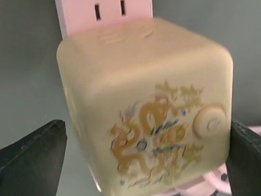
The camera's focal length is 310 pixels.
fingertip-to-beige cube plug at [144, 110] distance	5 cm
